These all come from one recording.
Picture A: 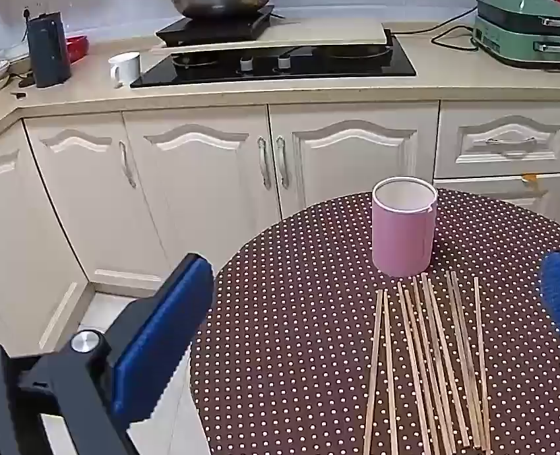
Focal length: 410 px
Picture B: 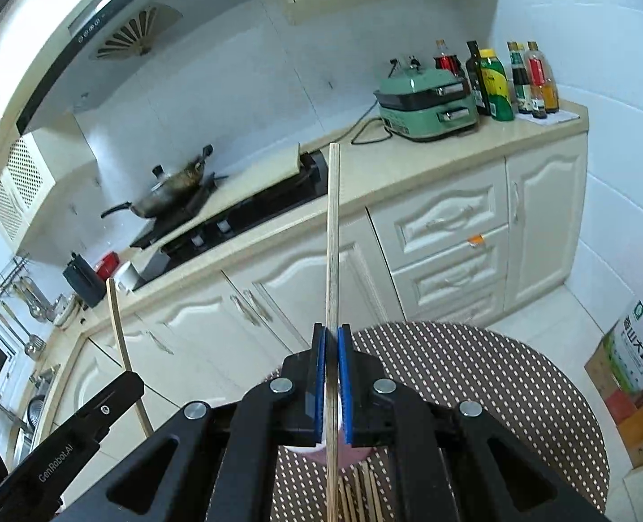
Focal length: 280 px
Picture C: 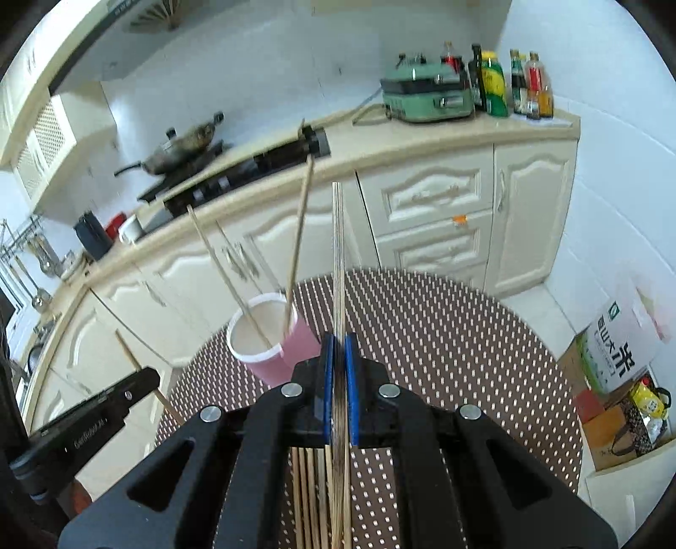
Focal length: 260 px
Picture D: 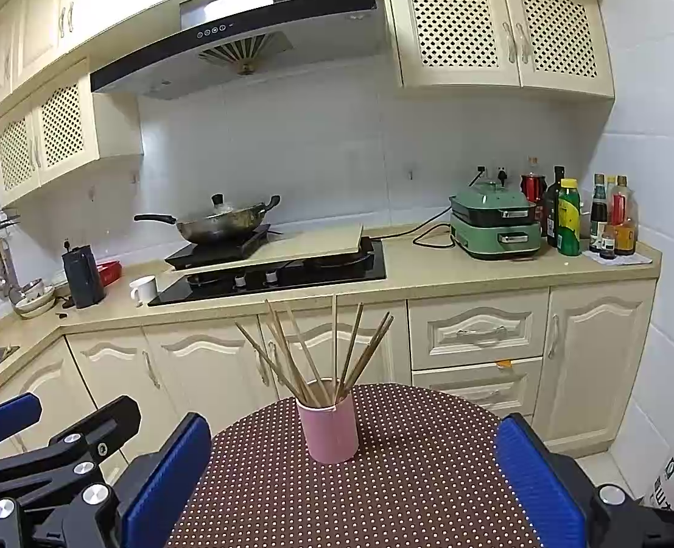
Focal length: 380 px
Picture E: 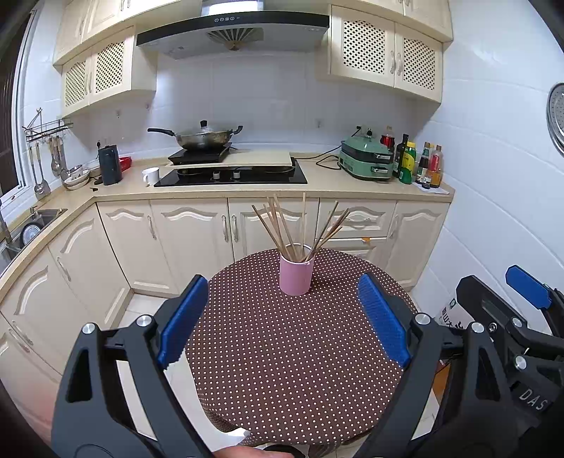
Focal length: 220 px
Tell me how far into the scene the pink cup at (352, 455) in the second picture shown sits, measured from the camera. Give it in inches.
~9.8 inches

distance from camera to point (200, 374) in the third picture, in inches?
~13.8 inches

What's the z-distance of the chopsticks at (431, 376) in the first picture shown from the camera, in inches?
~15.2 inches

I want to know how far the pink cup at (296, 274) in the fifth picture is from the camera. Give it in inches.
~18.9 inches

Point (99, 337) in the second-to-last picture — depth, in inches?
~42.4 inches

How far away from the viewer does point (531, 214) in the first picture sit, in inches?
~22.0 inches

